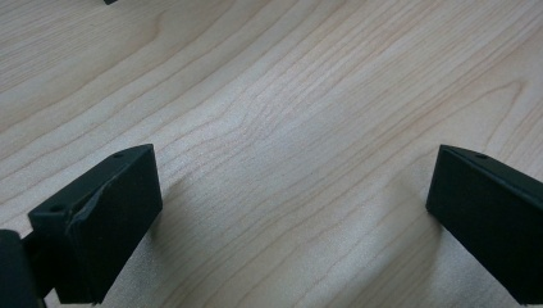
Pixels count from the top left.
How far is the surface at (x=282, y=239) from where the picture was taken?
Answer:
Around 5 inches
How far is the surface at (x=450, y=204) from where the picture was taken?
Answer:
Around 4 inches
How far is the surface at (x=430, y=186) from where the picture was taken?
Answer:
Around 4 inches
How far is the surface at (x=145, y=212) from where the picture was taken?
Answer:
Around 3 inches
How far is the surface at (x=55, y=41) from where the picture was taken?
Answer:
Around 7 inches
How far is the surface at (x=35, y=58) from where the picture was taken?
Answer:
Around 7 inches
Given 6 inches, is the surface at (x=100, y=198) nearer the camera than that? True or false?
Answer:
True
